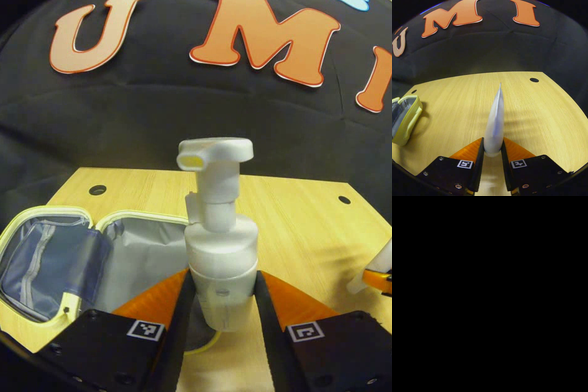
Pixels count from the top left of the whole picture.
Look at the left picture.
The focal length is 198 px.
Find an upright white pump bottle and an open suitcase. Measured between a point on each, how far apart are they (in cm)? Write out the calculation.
Upright white pump bottle: at (220, 238), depth: about 10.3 cm
Open suitcase: at (77, 263), depth: about 24.5 cm
Gap across the image: about 26.7 cm
Depth gap = 24.5 - 10.3 = 14.2 cm
Distance = sqrt(gap across the image^2 + depth gap^2) = sqrt(26.7^2 + 14.2^2) = 30.2 cm
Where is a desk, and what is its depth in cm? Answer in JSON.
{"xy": [307, 225], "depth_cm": 52.2}
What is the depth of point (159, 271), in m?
0.345
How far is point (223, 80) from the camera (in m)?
0.455
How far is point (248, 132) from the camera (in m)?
0.581
